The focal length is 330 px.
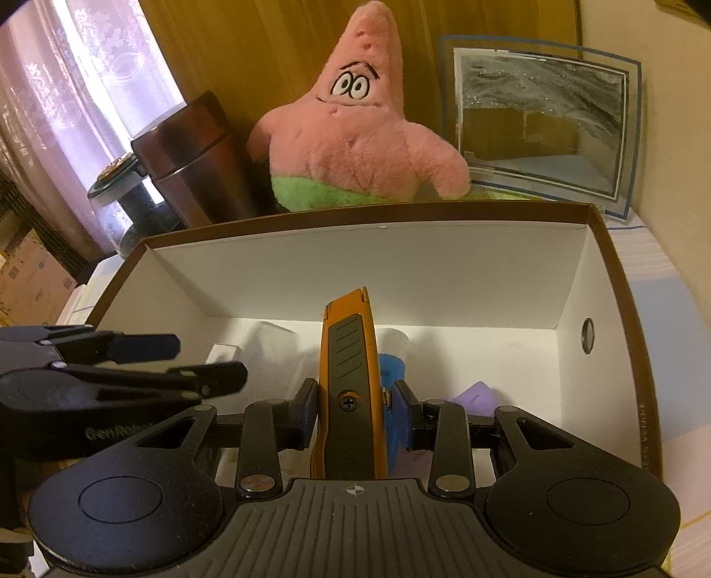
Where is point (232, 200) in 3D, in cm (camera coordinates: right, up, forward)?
(-13.3, 12.1, 33.6)

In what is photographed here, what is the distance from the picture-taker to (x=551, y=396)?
19.5 centimetres

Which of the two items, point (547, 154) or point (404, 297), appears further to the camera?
point (547, 154)

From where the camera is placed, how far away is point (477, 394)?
0.19 meters

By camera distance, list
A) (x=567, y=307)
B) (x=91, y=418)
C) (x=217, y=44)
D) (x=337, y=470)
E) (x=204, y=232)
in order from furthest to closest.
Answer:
(x=217, y=44) → (x=204, y=232) → (x=567, y=307) → (x=337, y=470) → (x=91, y=418)

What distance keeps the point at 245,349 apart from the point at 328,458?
0.657 ft

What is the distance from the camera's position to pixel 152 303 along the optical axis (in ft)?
0.87

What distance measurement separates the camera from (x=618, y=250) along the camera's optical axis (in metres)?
0.24

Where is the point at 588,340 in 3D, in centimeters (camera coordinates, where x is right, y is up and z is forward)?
(13.0, -1.7, 14.9)

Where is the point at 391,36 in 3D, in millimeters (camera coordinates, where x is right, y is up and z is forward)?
(36, 260, 236)

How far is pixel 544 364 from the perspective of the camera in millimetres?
210

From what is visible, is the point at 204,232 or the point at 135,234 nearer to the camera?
the point at 204,232

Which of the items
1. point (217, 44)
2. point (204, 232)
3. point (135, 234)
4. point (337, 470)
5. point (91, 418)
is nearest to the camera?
point (91, 418)

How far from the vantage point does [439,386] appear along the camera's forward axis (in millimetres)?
225

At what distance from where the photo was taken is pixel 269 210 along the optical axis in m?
0.38

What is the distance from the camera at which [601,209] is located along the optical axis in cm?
26.3

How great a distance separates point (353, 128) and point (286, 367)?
0.21 m

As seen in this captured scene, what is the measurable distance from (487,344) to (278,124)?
0.948 feet

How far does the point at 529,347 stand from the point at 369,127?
0.730 ft

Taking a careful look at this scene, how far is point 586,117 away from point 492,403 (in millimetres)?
287

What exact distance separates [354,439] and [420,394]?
0.12 m

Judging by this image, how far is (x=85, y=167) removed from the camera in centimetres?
109.7
